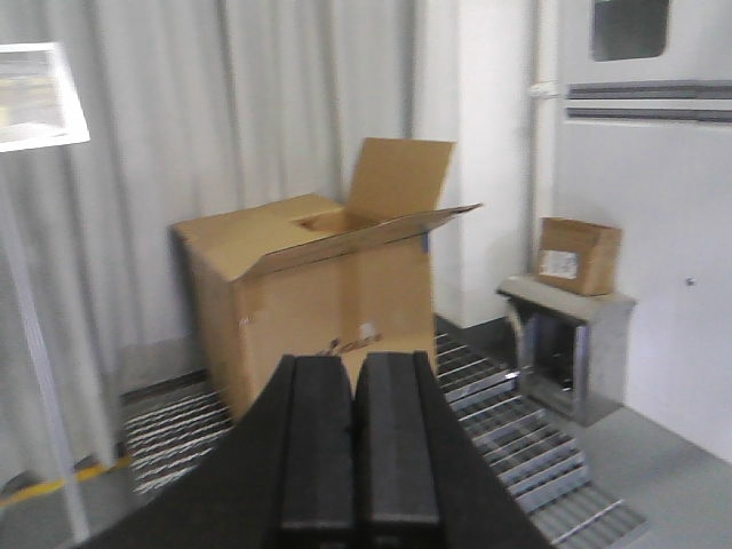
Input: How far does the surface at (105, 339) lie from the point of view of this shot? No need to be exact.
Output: Approximately 1.6 m
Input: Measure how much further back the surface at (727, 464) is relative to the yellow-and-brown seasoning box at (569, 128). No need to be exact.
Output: Not in the image
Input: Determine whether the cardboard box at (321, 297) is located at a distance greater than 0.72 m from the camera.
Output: Yes
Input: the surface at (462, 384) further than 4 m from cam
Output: No
